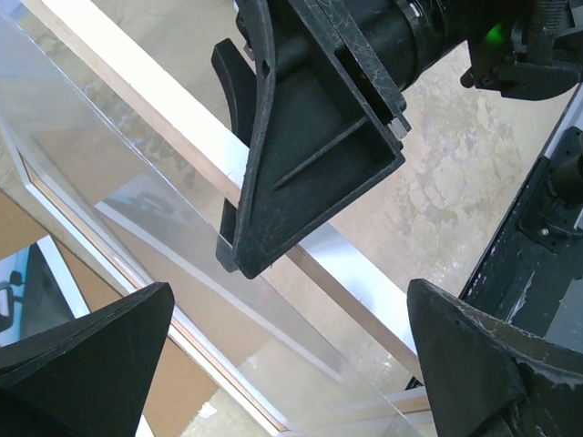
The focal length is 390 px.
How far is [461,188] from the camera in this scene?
0.537 m

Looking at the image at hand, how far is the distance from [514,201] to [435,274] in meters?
0.166

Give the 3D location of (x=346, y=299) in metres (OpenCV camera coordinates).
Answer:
(0.025, 0.036, 0.174)

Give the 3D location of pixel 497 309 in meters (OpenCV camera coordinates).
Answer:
(0.268, 0.119, 0.493)

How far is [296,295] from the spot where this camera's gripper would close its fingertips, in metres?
0.340

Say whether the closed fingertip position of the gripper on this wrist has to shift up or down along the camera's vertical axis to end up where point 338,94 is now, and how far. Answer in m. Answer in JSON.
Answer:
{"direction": "up", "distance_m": 0.077}

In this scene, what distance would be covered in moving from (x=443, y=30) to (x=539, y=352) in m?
0.179

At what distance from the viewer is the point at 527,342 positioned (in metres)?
0.083

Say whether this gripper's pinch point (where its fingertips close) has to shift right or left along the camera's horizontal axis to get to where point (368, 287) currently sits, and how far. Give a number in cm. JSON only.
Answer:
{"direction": "right", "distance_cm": 3.4}

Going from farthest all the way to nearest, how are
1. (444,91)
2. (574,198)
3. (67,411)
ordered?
1. (444,91)
2. (574,198)
3. (67,411)

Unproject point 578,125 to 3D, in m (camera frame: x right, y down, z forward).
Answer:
(0.443, -0.144, 0.577)

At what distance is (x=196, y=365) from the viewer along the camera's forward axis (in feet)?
1.477

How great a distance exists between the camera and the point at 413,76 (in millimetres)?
202

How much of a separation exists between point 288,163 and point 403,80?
87mm

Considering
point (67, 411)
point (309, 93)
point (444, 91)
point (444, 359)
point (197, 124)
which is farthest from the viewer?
point (444, 91)

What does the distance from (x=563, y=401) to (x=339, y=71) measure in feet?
0.420

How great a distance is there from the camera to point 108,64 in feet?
0.614

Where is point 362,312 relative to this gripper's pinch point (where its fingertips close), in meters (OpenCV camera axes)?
(0.032, 0.015, 0.024)

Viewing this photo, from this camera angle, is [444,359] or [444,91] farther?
[444,91]

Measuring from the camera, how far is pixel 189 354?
45.0cm

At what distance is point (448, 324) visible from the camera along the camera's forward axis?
0.343 feet

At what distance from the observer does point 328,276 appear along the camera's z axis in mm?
171

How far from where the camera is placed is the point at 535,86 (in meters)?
0.225

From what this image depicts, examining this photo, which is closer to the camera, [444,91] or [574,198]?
[574,198]

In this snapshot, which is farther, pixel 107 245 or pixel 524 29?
pixel 107 245

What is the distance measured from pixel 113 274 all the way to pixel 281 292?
0.200m
